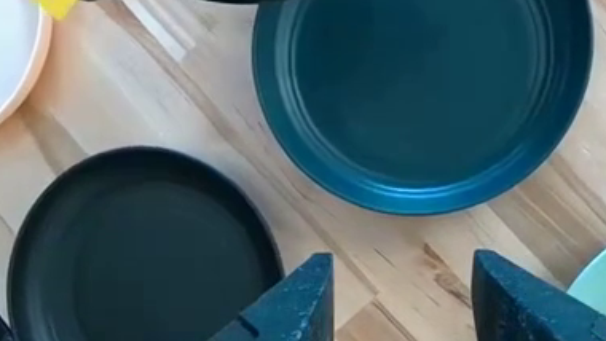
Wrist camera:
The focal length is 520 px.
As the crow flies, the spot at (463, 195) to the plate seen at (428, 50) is 95mm.
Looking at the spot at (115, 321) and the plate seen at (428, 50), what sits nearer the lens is the plate seen at (428, 50).
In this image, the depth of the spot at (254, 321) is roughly 73mm.
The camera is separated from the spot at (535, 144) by 286mm.
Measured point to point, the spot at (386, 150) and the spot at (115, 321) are 224mm apart.
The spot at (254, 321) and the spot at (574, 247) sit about 287mm from each other.
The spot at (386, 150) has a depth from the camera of 322mm.
